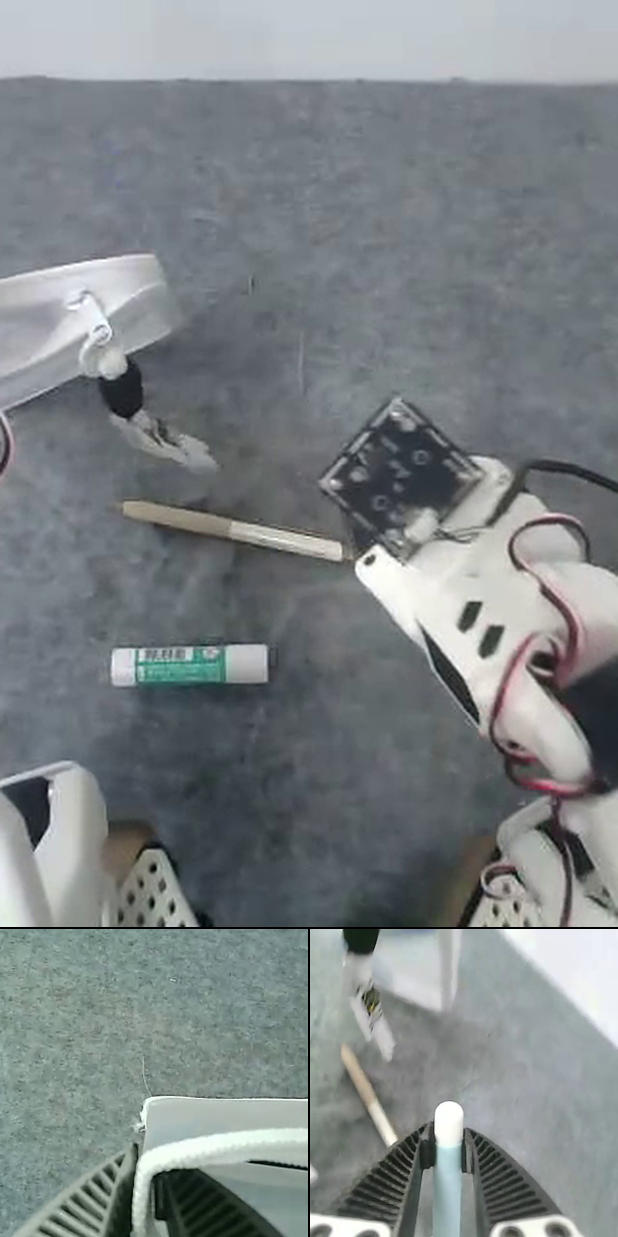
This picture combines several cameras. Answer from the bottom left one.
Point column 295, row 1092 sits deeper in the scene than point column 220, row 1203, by 194 mm.
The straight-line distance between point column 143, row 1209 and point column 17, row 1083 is 199 mm.
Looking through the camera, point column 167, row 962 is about 347 mm away.
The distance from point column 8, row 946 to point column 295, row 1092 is 227 mm.
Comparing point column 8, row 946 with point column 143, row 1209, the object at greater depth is point column 8, row 946.
